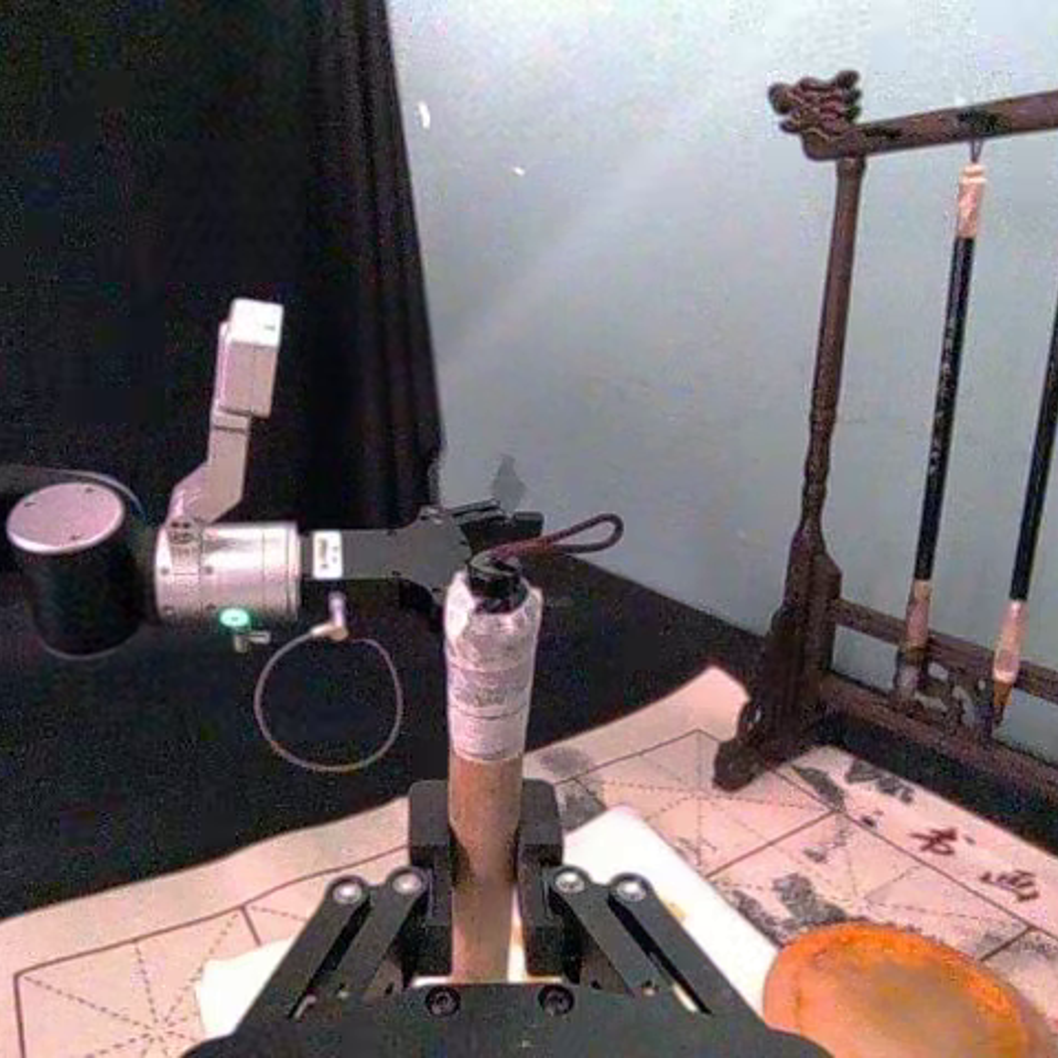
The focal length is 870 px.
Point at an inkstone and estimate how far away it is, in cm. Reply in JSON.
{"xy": [887, 997], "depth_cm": 33.2}
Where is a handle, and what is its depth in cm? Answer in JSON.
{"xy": [490, 730], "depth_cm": 12.9}
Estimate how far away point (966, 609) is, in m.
0.537
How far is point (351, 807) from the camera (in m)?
0.496
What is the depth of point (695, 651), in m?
0.664
